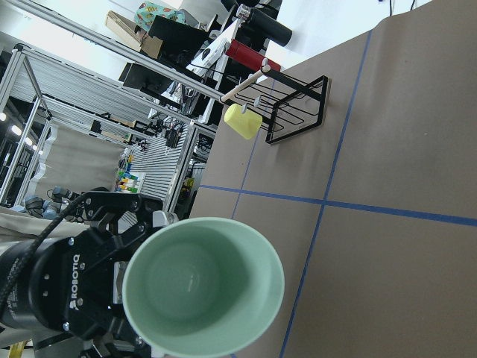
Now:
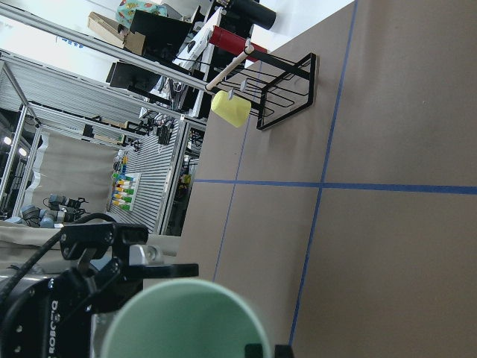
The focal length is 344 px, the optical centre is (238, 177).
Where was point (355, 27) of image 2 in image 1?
[367, 56]
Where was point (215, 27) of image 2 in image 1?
[232, 40]
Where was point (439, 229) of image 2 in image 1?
[431, 254]
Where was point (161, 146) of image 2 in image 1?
[168, 149]
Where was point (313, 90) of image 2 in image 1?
[323, 111]
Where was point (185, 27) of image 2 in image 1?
[202, 36]
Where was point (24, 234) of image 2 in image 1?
[27, 223]
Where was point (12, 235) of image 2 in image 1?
[16, 223]
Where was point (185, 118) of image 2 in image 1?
[195, 124]
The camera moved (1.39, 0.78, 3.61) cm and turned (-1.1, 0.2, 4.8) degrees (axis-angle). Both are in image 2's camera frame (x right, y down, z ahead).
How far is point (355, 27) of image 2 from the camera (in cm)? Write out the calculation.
In image 1: (367, 56)
Lens distortion: small
Corrected for the turn = (367, 56) rotated by (1.1, -0.2, -4.8) degrees = (356, 38)
Shift in y = 38 - 27 = 11 px
Pixels from centre = 38 - 177 = -139 px
Depth = (focal length * move down - pixels from centre * move ahead) / shift = (344 * 0.78 - (-139) * 3.61) / 11 = (268.32 - (-501.79)) / 11 = 770.11 / 11 = 70.0 cm
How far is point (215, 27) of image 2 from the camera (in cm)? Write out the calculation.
In image 1: (232, 40)
Lens distortion: small
Corrected for the turn = (232, 40) rotated by (1.1, -0.2, -4.8) degrees = (219, 33)
Shift in y = 33 - 27 = 6 px, too small to triangulate
Estimated depth ~ 120.8 cm
